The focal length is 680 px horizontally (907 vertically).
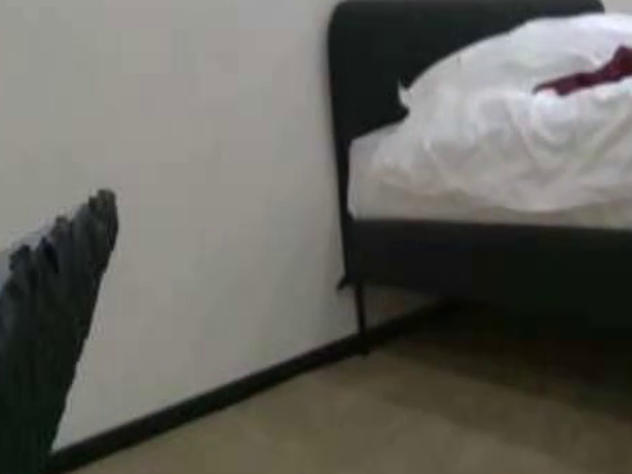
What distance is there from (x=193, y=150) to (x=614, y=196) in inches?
41.11

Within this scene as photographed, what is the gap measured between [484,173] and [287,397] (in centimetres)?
71.5

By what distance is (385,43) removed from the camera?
6.731 feet

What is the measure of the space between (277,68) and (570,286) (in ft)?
3.069

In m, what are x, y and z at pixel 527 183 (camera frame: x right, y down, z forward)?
(0.464, -0.087, 1.441)

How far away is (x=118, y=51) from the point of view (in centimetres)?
167.1

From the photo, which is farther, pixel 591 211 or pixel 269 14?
pixel 269 14

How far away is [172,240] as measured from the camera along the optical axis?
5.768 feet

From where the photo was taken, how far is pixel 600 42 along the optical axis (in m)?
1.846

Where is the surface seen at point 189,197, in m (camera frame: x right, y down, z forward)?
(-0.329, -0.079, 1.784)

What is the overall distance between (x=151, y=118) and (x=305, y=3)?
537 millimetres

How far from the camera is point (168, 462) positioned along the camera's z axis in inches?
62.62

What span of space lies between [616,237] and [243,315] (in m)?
0.991

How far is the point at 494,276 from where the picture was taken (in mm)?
1591

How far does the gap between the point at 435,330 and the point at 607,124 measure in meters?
1.000

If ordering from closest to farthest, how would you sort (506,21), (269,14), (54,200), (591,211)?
(591,211)
(54,200)
(269,14)
(506,21)

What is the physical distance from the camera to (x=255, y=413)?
1.770 meters

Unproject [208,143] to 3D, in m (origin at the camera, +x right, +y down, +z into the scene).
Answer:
(-0.283, -0.189, 1.811)

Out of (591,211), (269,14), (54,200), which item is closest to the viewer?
(591,211)

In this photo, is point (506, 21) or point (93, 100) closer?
point (93, 100)

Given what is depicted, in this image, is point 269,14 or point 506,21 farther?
point 506,21

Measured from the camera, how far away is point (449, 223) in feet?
5.490

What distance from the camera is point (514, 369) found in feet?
5.832
